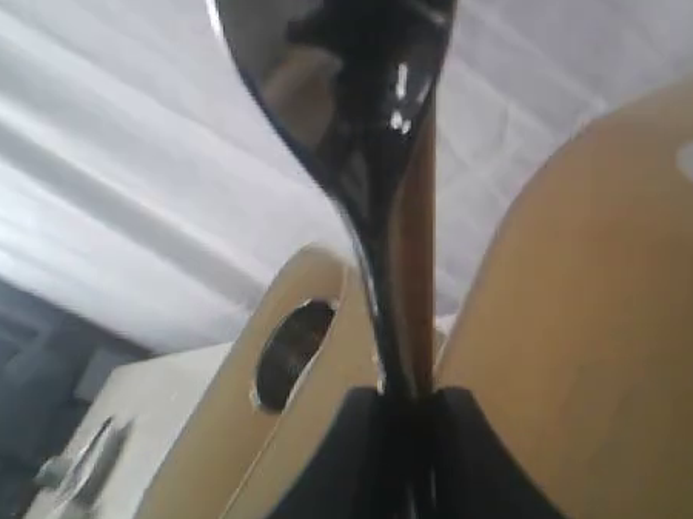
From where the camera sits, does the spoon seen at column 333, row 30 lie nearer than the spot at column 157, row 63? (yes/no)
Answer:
yes
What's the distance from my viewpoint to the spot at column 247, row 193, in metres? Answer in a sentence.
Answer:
The estimated depth of the spot at column 247, row 193 from the camera is 0.698 metres.
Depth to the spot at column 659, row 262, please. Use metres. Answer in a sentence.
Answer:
Seen from the camera, the spot at column 659, row 262 lies at a depth of 0.284 metres.
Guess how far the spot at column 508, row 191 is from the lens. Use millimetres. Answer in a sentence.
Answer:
Relative to the camera, the spot at column 508, row 191 sits at a depth of 491 millimetres.
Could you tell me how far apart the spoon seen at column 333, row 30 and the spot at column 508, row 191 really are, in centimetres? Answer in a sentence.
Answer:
Measured point to point, the spoon seen at column 333, row 30 and the spot at column 508, row 191 are 41.0 centimetres apart.
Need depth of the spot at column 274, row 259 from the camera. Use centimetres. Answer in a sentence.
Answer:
Seen from the camera, the spot at column 274, row 259 lies at a depth of 82.9 centimetres.
